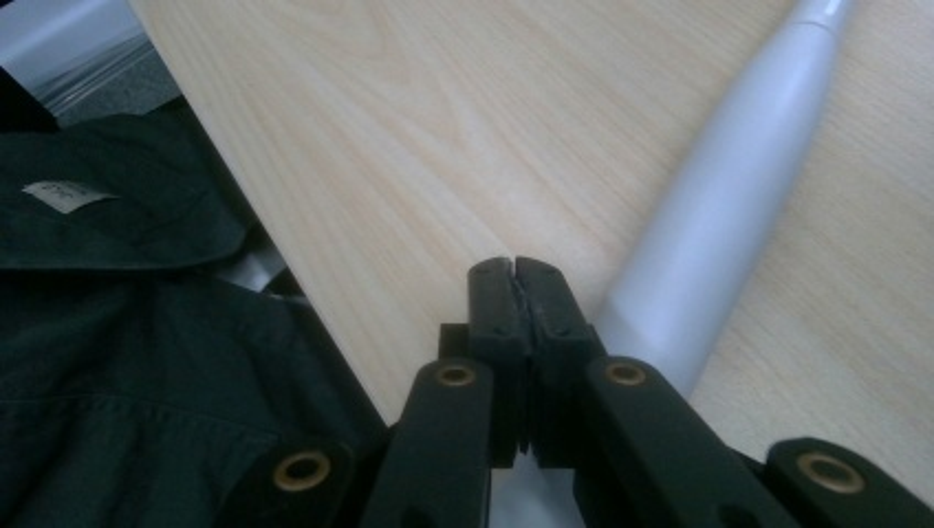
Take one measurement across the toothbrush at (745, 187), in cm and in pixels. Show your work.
Actual size ≈ 2.5 cm
Opposite edges: (688, 159), (781, 205)
Size in the image = √((781 − 688)² + (205 − 159)²) = 104 px
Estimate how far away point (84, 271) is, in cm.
17.9
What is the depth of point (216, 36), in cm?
18.2
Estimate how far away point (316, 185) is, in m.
0.151
